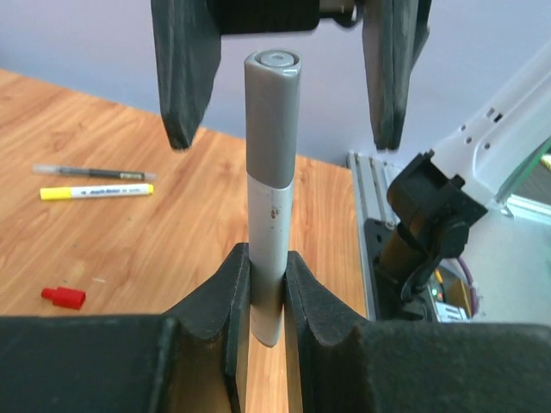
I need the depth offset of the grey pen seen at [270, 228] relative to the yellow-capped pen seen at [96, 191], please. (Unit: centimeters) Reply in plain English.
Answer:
My estimate is -32.7 centimetres.
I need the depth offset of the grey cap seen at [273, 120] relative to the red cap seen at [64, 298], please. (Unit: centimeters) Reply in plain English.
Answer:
My estimate is -23.2 centimetres.
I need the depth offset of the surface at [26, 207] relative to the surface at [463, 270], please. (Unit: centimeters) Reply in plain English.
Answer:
My estimate is -10.1 centimetres.
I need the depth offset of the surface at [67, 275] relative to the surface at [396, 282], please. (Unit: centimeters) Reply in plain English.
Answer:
My estimate is -8.9 centimetres.
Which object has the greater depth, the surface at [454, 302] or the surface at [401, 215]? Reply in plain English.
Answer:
The more distant is the surface at [454, 302].
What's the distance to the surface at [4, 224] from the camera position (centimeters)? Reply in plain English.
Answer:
Somewhere near 36.7 centimetres.
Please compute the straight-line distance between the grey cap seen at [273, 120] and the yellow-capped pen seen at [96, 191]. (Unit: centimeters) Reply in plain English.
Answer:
That's roughly 40.6 centimetres.
